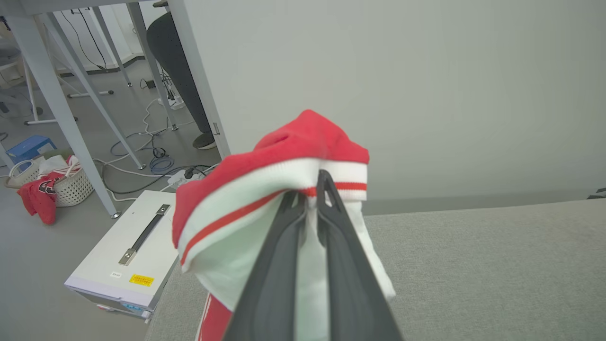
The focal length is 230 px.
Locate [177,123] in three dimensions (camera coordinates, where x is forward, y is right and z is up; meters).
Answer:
(1.496, -0.818, 0.259)

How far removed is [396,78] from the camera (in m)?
0.452

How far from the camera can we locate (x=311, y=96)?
0.483m

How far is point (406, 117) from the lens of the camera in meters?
0.509

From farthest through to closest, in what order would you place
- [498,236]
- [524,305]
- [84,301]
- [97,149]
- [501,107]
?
[97,149], [84,301], [501,107], [498,236], [524,305]

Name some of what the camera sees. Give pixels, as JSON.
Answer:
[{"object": "white sleeve", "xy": [222, 256]}]

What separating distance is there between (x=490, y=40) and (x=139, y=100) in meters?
2.179

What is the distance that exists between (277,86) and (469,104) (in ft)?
1.340

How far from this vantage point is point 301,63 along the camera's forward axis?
0.439m

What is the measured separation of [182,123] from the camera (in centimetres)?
149.0

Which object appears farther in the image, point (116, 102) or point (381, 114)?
point (116, 102)

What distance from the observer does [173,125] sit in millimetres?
1430

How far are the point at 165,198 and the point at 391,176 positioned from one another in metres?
0.721

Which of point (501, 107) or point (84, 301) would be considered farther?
point (84, 301)

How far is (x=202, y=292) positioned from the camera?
354 millimetres

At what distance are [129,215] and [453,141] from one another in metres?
0.954

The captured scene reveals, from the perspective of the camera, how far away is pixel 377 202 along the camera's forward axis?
69.9 centimetres

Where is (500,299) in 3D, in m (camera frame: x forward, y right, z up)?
(0.308, 0.275, -0.190)
